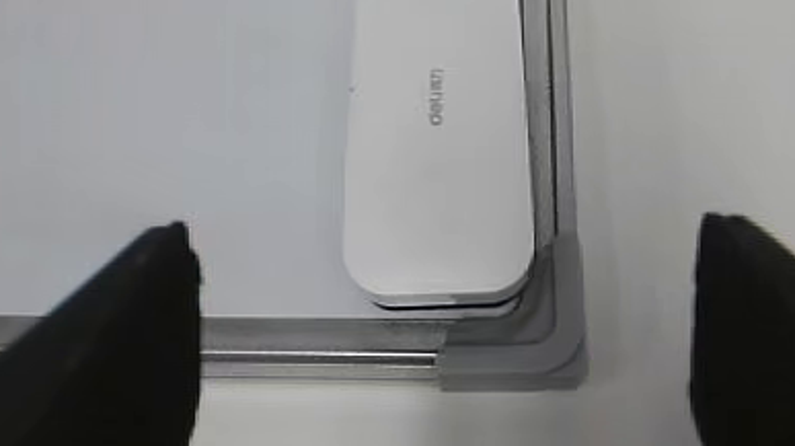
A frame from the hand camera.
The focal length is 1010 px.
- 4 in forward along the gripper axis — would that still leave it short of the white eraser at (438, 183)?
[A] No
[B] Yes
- [B]
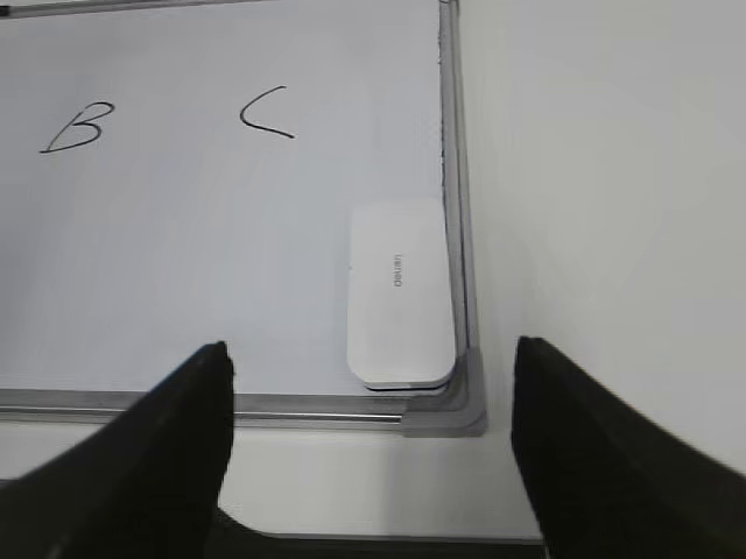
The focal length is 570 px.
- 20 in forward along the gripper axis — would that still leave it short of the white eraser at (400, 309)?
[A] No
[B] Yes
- [A]
